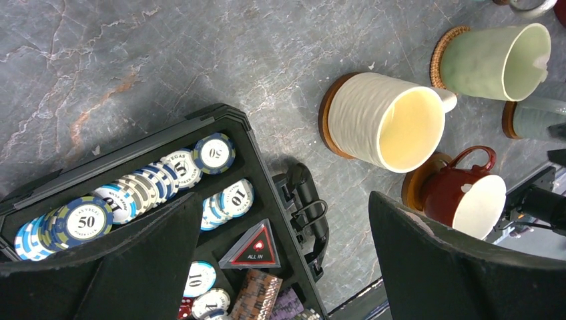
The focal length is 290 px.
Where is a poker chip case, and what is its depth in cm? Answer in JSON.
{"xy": [65, 185], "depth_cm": 21.5}
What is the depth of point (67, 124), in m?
0.246
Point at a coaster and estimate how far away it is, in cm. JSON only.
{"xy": [460, 29], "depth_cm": 39.6}
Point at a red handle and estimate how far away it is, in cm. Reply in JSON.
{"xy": [490, 165], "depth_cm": 39.0}
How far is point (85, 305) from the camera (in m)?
0.064
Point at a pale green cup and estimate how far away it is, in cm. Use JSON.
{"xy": [494, 61], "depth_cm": 32.7}
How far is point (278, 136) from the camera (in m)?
0.335
